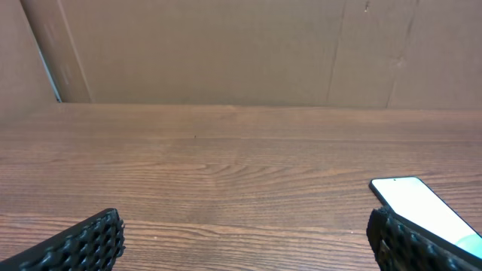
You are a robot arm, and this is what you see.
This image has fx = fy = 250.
Query: For the next grasp on the phone, shift left or shift right?
Result: right
Query: How far away does the phone sit from the point where this was shot?
Result: 32.8 centimetres
